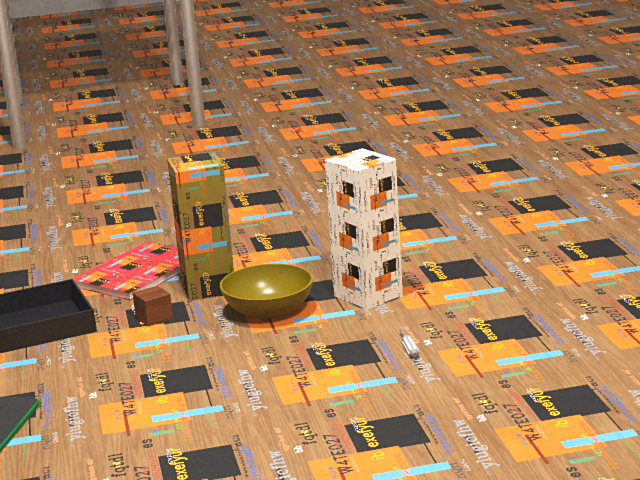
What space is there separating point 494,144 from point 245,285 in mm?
821

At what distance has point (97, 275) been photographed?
6.991 feet

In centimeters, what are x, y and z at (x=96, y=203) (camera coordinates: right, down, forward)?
(-40.7, -6.7, 249.4)

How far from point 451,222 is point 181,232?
50.2 cm

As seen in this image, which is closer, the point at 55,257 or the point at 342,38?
the point at 55,257

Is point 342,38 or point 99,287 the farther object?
point 342,38

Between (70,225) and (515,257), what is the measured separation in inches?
31.11

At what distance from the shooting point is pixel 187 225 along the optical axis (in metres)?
2.00

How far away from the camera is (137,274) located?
6.967 feet

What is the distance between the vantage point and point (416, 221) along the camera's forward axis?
2294 millimetres

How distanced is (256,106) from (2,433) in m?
1.49

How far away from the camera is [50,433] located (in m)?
1.69

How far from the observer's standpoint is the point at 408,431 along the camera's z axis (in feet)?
5.34

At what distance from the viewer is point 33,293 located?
6.708 ft

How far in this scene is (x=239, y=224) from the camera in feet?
7.67

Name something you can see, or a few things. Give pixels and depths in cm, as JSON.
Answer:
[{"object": "book", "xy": [132, 271], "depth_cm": 213.7}, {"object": "screwdriver", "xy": [409, 345], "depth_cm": 181.9}]

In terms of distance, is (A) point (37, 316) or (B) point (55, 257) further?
(B) point (55, 257)

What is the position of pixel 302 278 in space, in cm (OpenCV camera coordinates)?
(-2.6, 5.7, 200.9)
